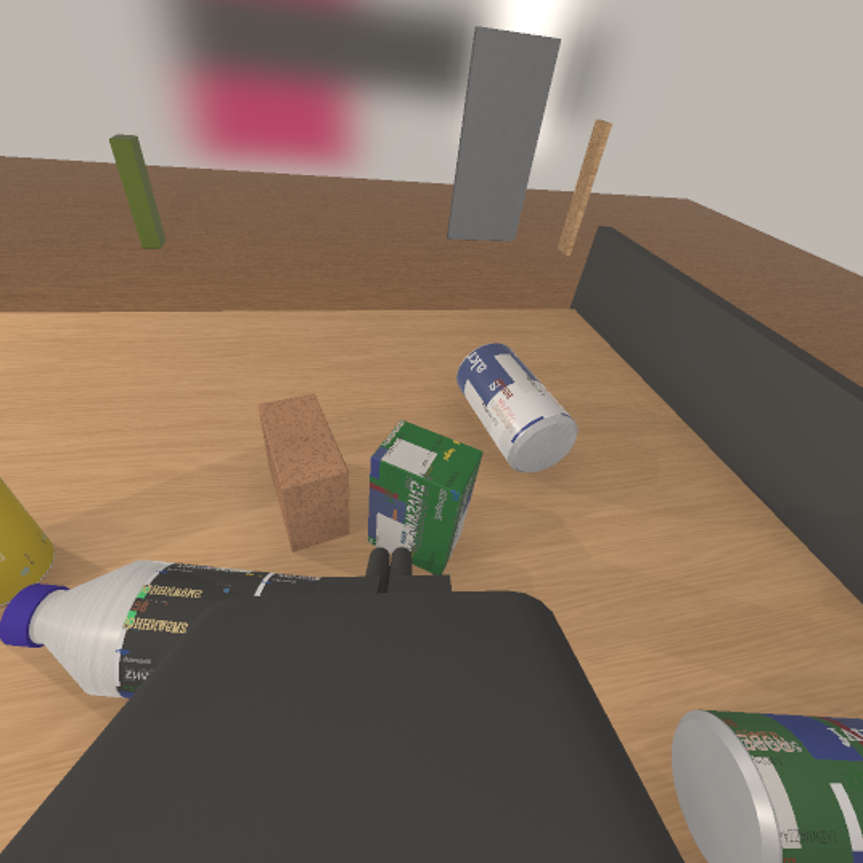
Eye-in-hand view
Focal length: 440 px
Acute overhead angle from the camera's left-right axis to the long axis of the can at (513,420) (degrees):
70
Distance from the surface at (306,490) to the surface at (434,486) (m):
0.083
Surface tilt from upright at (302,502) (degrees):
0
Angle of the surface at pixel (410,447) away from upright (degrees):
90
